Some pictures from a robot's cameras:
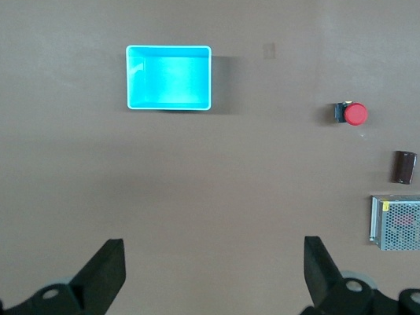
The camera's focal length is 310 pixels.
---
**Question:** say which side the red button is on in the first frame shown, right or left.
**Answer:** right

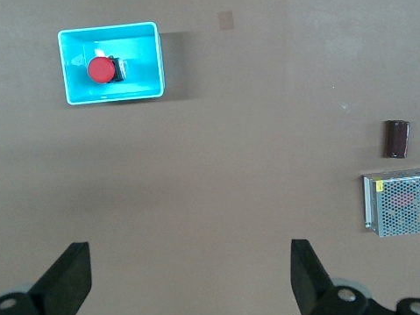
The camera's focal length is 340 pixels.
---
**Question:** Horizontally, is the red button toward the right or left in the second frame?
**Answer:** left

